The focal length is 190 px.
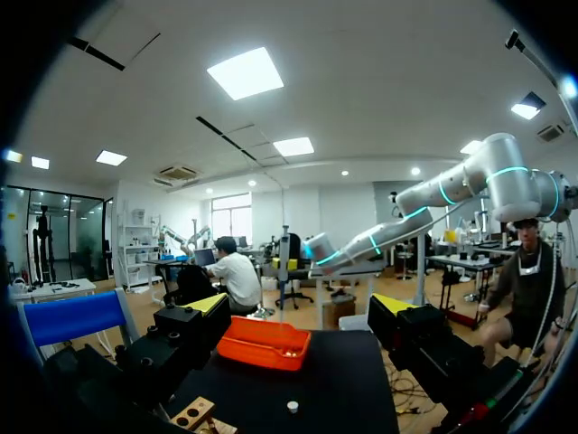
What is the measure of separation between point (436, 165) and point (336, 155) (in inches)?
96.49

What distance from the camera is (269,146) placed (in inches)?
120.77

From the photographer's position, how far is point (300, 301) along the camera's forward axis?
3.047 metres

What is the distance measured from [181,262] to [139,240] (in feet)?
6.727

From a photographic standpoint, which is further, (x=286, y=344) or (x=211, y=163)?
(x=211, y=163)

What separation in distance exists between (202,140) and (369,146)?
2877 mm

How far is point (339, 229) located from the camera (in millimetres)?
5274

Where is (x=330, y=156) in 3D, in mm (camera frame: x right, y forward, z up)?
(641, 3654, 1396)

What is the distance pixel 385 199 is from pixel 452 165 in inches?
89.33

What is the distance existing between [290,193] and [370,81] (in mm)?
4180

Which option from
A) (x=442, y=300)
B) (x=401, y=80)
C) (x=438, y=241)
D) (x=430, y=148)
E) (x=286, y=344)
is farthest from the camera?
(x=438, y=241)

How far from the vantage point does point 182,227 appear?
509.6 centimetres

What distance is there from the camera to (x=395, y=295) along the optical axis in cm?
286.8

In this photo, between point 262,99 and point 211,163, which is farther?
point 211,163

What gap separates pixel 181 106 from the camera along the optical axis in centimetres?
157.5

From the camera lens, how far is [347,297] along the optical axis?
2286 mm

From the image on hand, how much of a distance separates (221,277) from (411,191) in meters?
1.853

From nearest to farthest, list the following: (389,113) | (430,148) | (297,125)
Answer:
(389,113)
(297,125)
(430,148)

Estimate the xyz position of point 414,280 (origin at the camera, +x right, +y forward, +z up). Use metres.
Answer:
(2.526, 3.487, -1.179)

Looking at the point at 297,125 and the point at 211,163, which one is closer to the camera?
the point at 297,125

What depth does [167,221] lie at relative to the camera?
4.463m

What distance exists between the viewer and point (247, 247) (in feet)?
18.159

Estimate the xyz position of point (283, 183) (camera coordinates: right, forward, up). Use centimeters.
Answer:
(-41.4, 517.5, 115.9)
